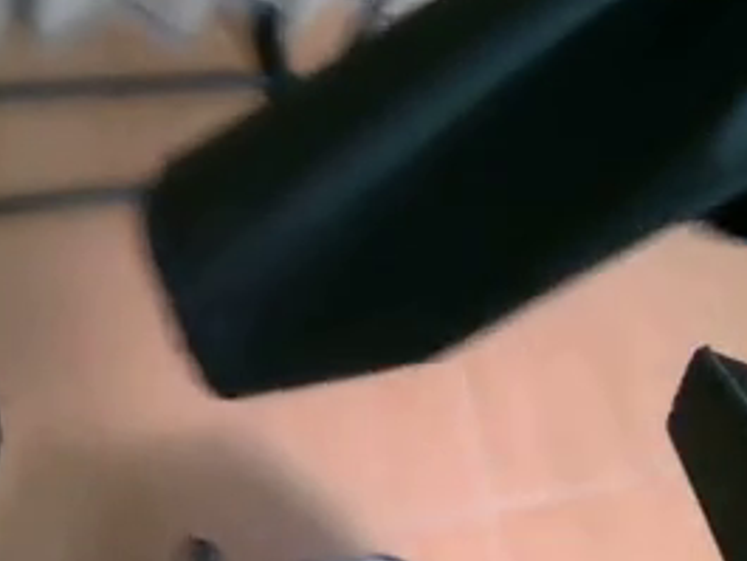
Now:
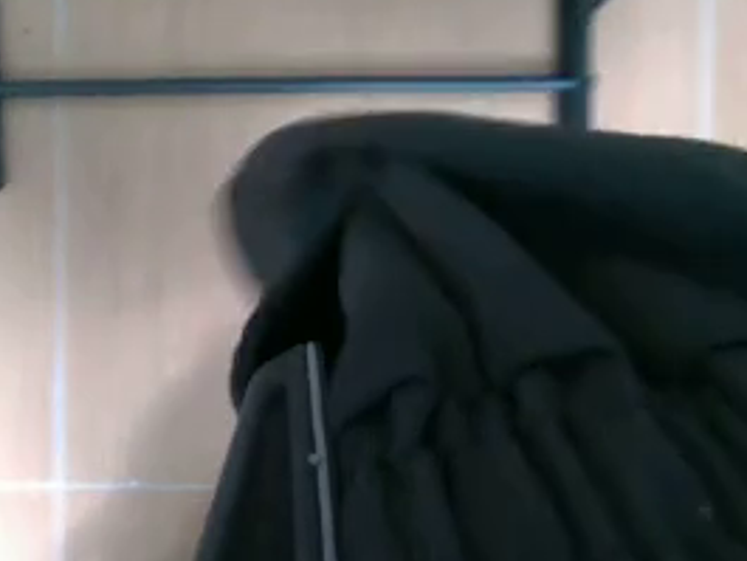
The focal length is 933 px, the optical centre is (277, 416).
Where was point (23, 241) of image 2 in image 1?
out of view
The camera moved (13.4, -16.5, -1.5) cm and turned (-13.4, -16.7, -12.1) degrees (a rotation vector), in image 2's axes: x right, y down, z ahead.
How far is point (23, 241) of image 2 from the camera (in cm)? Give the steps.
In image 1: out of view, so can't triangulate
Estimated depth ≈ 116.6 cm
